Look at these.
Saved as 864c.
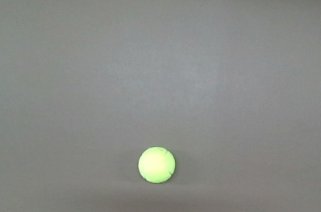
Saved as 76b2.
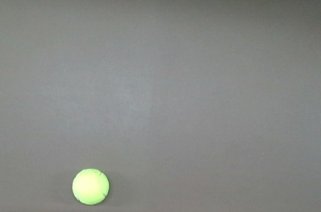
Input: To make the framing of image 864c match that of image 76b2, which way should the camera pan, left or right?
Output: Right.
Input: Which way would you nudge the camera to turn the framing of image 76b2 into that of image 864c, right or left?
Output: Left.
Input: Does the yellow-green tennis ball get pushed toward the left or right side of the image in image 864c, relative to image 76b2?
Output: Right.
